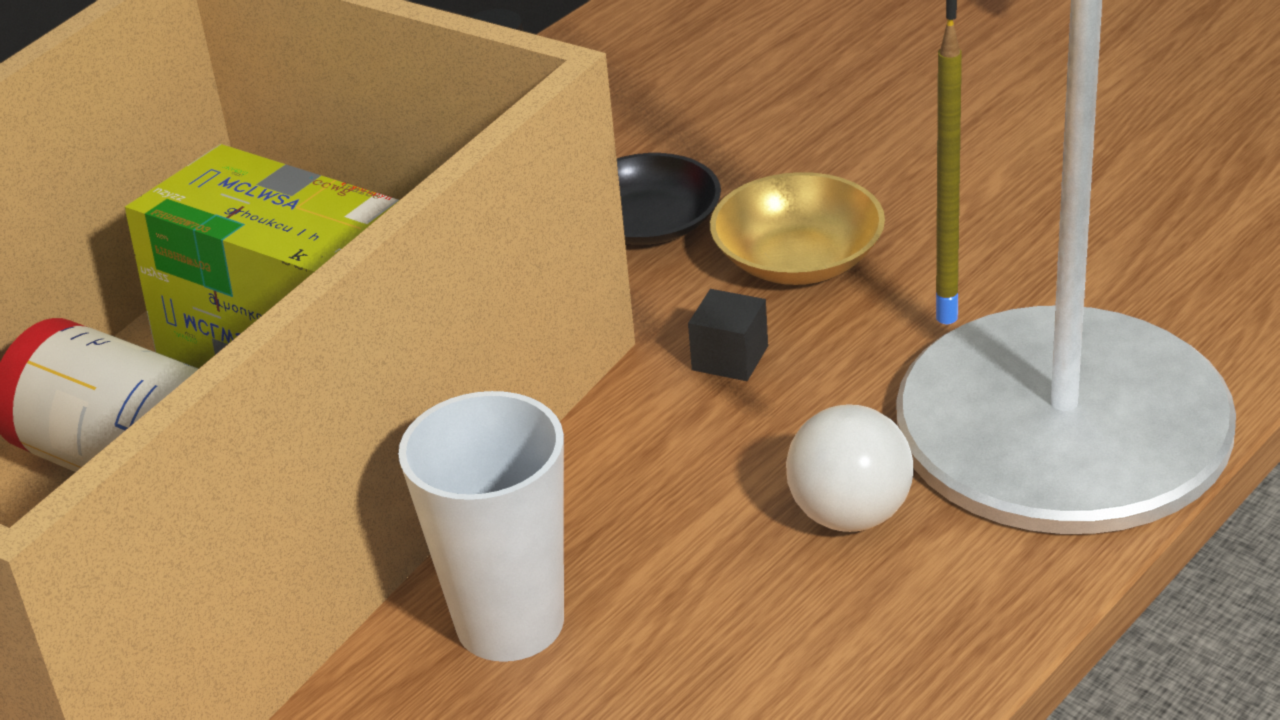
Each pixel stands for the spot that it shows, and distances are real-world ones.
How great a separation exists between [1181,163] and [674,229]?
285mm

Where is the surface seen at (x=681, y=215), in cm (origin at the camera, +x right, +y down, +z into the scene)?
(2.3, -7.9, 118.0)

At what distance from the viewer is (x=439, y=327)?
943 millimetres

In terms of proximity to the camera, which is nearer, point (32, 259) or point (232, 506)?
point (232, 506)

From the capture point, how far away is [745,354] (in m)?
1.06

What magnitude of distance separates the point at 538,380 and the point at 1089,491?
261 millimetres

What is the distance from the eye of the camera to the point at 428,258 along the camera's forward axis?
92.0 centimetres

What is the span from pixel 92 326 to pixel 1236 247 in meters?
0.59

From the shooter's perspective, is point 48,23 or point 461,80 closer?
point 461,80

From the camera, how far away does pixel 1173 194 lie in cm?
116.6

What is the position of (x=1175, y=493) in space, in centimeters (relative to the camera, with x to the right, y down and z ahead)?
(23.8, 5.9, 96.4)

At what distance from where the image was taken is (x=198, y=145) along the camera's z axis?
1.15 m

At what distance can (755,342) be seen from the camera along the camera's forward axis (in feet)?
3.51

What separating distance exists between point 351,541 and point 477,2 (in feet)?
2.80

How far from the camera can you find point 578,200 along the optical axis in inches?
39.84

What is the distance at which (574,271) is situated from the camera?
1.03m

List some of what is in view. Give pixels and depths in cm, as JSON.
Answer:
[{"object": "ball", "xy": [849, 468], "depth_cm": 94.2}, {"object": "cup", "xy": [497, 531], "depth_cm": 87.5}]

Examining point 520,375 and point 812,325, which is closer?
point 520,375
